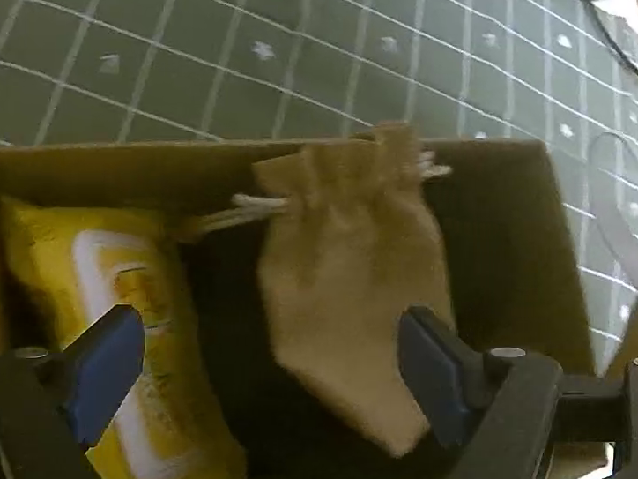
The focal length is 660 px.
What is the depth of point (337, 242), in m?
0.243
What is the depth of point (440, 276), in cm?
25.8
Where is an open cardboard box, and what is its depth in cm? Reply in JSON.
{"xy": [552, 235], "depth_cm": 29.4}
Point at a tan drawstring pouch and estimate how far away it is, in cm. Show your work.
Pixel: (353, 280)
Endpoints: (331, 141), (407, 453)
Size in pixels = √((407 − 331)² + (453 − 141)²) = 321 px
Real size ≈ 11.6 cm
Distance from the camera = focal length × real size ÷ size in pixels = 660 × 11.6 ÷ 321 = 23.9 cm
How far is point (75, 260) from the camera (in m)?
0.217
